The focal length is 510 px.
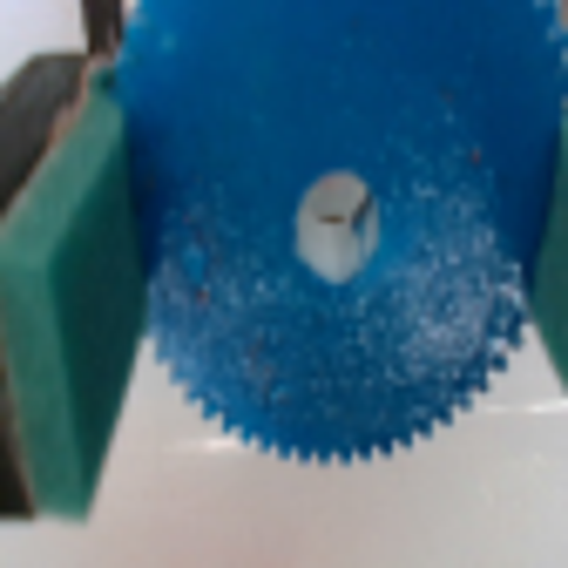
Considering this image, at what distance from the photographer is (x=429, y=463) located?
1.308 ft

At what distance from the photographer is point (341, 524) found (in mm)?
418

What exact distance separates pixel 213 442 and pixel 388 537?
0.607 feet

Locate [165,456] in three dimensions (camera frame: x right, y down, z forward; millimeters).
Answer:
(-100, 141, 400)

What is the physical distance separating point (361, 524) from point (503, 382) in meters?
0.175

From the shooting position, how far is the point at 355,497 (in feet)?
1.342

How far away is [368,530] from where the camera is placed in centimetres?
42.1

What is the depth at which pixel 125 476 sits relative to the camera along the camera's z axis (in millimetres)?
406

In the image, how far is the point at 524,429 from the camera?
39.3 centimetres

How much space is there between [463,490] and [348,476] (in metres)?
0.105

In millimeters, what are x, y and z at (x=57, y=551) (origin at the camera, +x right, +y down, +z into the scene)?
(-226, 262, 441)

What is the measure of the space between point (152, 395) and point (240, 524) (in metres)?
0.146

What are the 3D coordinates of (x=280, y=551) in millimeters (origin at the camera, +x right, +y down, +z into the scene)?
(-5, 243, 429)

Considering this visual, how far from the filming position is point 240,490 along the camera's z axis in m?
0.409

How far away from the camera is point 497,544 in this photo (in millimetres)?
426

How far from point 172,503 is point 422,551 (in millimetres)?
234

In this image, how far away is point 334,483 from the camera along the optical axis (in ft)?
1.329

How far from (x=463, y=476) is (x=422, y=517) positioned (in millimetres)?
54
